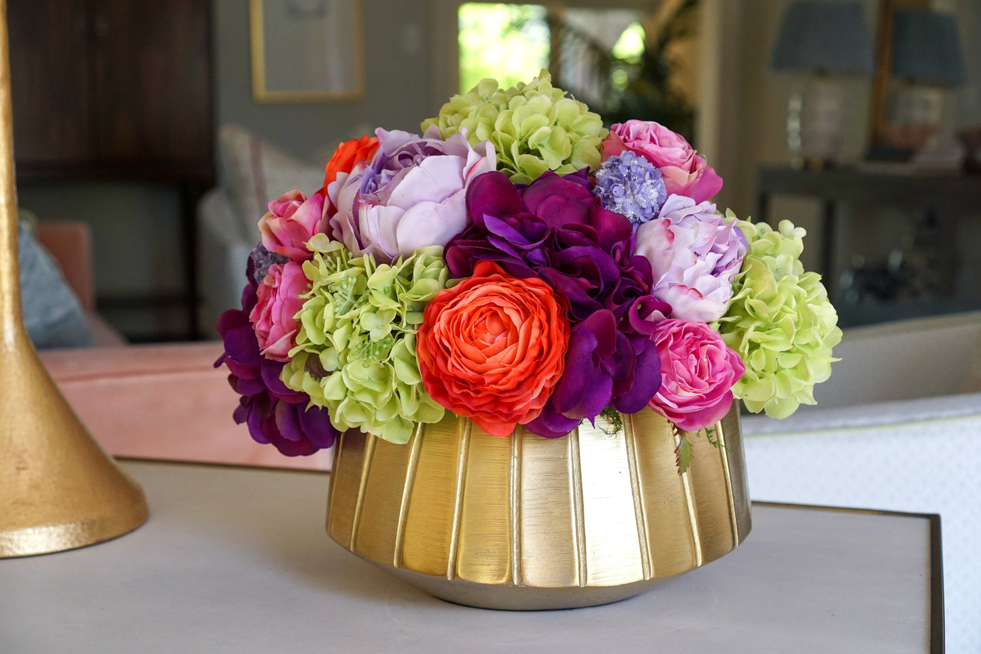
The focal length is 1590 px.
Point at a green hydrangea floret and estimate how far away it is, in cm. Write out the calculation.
Pixel: (366, 338)
Opposite edges: (364, 255), (368, 432)
Size in the image = sqrt((368 - 364)^2 + (432 - 255)^2) = 177 px
Real size: about 10.5 cm
Distance from the camera = focal length * real size / size in the image = 1590 * 10.5 / 177 = 94.3 cm
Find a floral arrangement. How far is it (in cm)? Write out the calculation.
Pixel: (520, 282)
Opposite edges: (226, 312), (815, 277)
Size in the image = sqrt((815 - 226)^2 + (312 - 277)^2) = 590 px
Real size: about 35.0 cm
Distance from the camera = focal length * real size / size in the image = 1590 * 35.0 / 590 = 94.3 cm
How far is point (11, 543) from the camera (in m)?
1.121
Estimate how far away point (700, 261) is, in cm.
92.9
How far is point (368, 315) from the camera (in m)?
0.933
